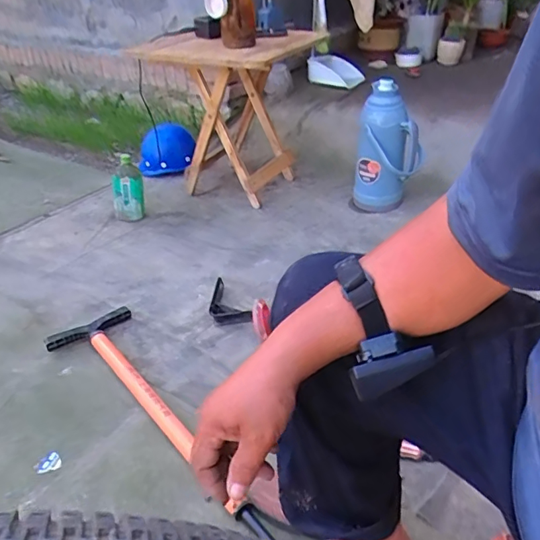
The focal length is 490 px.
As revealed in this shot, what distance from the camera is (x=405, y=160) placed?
1.521m

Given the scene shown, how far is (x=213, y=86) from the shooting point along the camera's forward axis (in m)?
1.373

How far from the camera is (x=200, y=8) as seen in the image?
1621mm

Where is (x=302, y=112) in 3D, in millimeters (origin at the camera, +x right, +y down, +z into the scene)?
(142, -697, 2185)

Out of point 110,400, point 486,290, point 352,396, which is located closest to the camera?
point 486,290

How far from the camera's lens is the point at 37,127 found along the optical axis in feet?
7.378

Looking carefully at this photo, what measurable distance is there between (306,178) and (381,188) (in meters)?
0.306

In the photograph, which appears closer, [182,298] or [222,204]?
[182,298]

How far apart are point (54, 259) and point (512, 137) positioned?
1341 mm

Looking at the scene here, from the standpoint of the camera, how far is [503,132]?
1.035 ft

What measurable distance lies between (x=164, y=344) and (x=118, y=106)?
5.296ft

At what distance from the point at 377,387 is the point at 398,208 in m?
1.246

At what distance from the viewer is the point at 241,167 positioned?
1.647 m

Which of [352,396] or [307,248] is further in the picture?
[307,248]

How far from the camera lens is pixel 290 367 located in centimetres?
41.9

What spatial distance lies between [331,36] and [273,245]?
4.058ft

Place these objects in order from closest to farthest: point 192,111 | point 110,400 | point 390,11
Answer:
point 110,400, point 192,111, point 390,11

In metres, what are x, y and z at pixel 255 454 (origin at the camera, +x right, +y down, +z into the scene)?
(-0.012, 0.154, 0.412)

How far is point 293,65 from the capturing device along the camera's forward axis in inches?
84.49

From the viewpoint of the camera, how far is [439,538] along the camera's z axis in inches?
29.59

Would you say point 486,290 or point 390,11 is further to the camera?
point 390,11

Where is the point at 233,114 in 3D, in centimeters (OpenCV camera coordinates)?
(-15.2, -64.4, 203.6)

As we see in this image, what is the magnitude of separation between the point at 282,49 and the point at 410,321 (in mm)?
1188
